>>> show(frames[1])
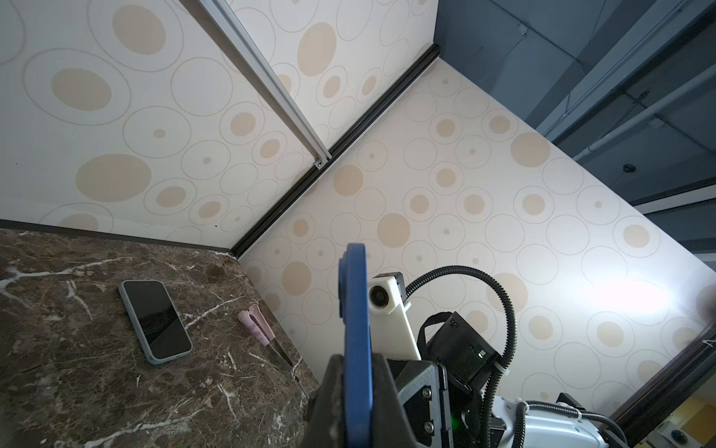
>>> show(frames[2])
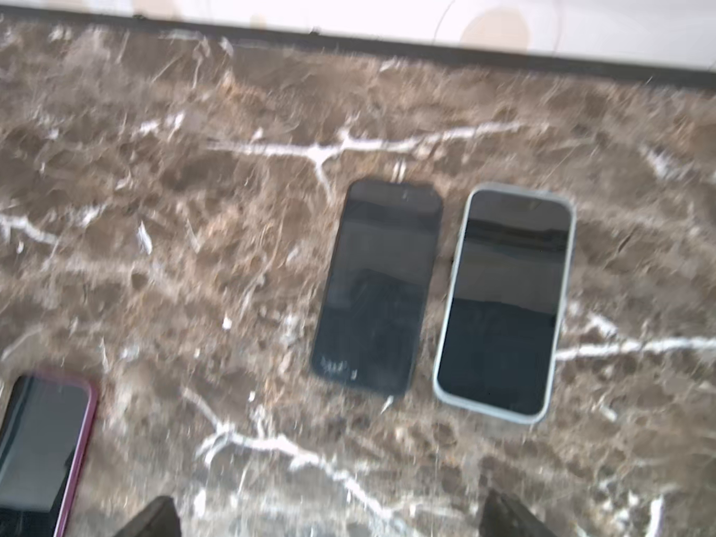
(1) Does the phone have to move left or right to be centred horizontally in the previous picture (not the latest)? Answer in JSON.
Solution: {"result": "right"}
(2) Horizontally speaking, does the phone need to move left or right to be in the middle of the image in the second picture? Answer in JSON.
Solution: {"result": "left"}
